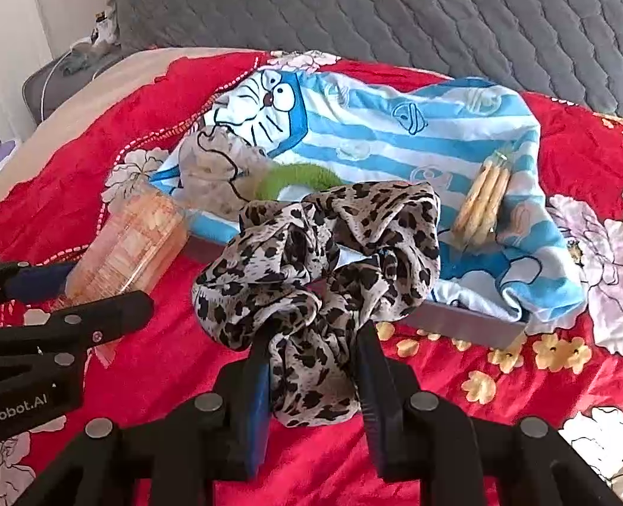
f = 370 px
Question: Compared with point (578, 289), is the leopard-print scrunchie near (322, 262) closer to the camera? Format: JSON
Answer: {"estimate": true}

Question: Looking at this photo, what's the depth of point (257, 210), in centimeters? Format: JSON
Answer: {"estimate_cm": 12.6}

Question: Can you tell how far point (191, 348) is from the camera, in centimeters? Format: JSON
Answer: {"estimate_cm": 23.7}

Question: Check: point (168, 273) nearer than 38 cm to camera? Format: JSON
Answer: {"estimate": true}

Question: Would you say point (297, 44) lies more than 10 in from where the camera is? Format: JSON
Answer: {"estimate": true}

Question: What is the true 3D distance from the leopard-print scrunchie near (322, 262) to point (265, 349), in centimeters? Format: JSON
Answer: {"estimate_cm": 3.3}

